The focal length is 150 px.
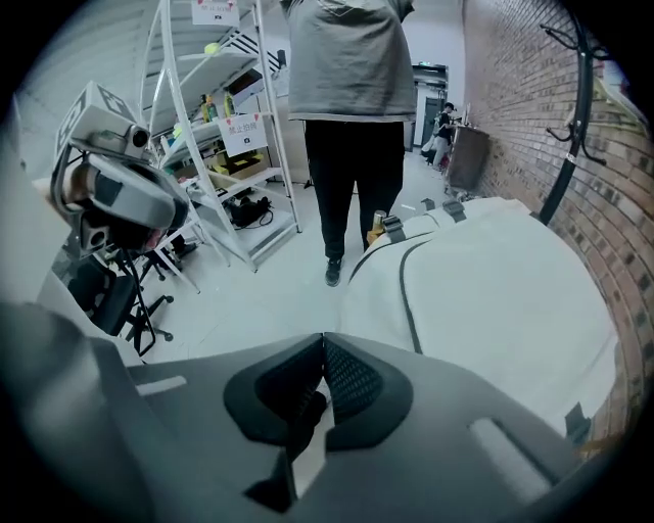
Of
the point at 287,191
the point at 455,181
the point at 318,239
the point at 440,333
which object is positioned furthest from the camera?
the point at 455,181

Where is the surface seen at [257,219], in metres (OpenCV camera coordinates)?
(-0.660, -0.377, 1.360)

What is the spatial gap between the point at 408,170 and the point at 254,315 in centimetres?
359.6

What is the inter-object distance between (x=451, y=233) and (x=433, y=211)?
7.0 cm

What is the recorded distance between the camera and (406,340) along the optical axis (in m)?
0.15

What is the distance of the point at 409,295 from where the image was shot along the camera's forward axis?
169 mm

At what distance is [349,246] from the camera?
1.28m

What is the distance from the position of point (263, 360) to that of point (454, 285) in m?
0.20

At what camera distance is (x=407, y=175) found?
2505mm

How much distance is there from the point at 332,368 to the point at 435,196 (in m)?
2.60

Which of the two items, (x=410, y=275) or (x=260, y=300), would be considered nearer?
(x=410, y=275)

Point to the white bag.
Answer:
(492, 297)

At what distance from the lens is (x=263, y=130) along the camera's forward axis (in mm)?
753

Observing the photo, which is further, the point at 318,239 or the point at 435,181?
the point at 435,181

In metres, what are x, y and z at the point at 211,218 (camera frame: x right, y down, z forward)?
(-1.356, -0.479, 1.527)

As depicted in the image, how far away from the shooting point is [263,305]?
0.95 metres

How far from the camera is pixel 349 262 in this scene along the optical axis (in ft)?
3.82

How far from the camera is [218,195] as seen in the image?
0.77m
